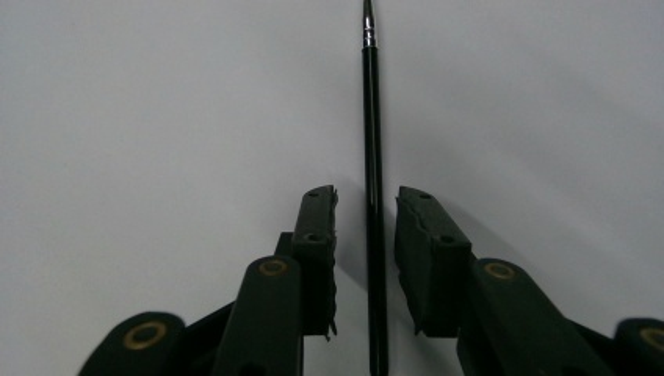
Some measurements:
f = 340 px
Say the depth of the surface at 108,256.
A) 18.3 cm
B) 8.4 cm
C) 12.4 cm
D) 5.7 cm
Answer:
C) 12.4 cm
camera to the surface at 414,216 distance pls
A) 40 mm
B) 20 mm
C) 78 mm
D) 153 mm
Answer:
C) 78 mm
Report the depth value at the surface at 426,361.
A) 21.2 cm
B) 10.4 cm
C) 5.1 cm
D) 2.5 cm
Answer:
B) 10.4 cm
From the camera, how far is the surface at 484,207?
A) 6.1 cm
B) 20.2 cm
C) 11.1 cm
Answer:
C) 11.1 cm
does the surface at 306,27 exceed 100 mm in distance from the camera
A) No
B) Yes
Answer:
B) Yes
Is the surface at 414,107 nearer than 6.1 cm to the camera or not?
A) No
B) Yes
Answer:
A) No
